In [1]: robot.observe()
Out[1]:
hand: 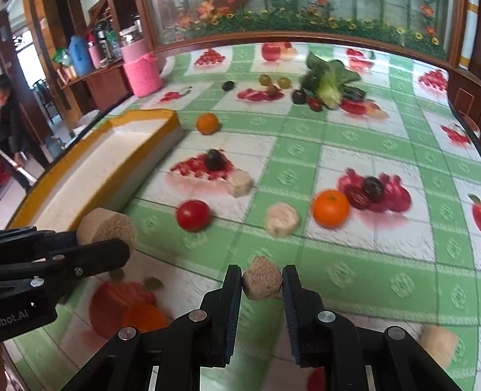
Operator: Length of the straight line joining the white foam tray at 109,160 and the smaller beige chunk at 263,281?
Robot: The distance is about 33.7 cm.
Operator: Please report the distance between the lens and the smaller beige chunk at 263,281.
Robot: The camera is 11.1 cm from the smaller beige chunk at 263,281.
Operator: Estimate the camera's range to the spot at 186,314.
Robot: Maybe 7.5 cm.
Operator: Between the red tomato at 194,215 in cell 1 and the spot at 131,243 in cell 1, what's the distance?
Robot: Best guess: 7.3 cm.
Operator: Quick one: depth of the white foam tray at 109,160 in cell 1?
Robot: 33.8 cm or so.
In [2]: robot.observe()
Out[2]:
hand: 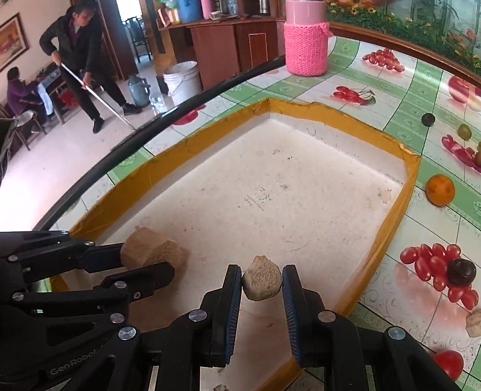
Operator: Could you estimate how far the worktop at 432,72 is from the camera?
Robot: The camera is 29.7 cm from the worktop at 432,72.
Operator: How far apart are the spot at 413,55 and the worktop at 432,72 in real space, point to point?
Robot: approx 67.2 cm
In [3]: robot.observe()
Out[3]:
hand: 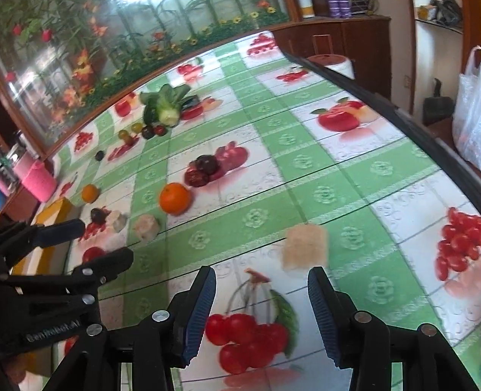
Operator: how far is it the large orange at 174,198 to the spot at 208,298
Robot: I'd say 15.2 cm.
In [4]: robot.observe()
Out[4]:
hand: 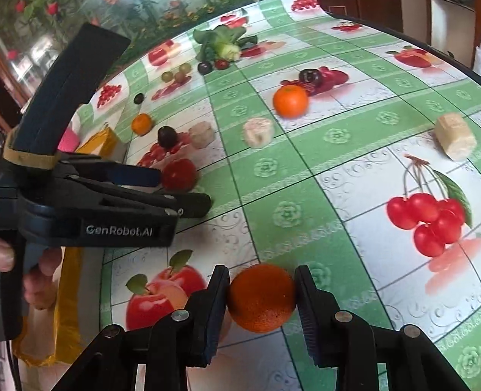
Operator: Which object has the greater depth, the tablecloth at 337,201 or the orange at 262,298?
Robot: The tablecloth, it's more distant.
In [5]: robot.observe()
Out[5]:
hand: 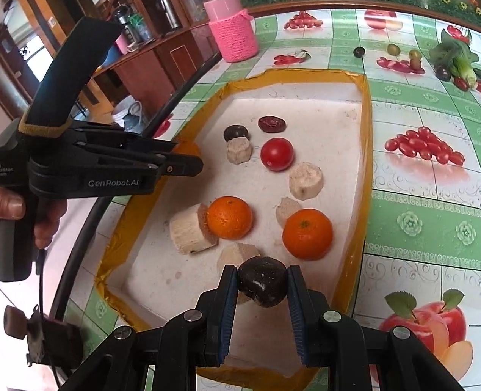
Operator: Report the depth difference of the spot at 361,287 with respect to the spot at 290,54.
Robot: Approximately -24.3 cm.
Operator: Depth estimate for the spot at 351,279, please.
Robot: 10.1 cm from the camera.
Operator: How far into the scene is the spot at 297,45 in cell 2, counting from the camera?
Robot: 32.6 cm or so.
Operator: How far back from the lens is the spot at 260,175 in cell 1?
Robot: I'd say 25.8 cm.
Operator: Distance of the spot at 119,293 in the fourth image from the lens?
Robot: Somewhere near 16.7 cm.
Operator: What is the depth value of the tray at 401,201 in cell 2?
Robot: 14.3 cm or so.
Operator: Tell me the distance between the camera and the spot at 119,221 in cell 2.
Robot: Roughly 19.9 cm.
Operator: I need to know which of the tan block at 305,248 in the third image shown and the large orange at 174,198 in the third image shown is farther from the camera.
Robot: It would be the large orange.
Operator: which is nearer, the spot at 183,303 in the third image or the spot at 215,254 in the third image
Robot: Looks like the spot at 183,303 in the third image.
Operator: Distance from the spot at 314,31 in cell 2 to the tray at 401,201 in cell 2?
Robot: Best guess: 31.2 cm.
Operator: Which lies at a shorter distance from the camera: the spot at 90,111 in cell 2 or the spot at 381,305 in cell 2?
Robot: The spot at 381,305 in cell 2, it seems.
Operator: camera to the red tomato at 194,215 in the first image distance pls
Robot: Approximately 20.6 cm.
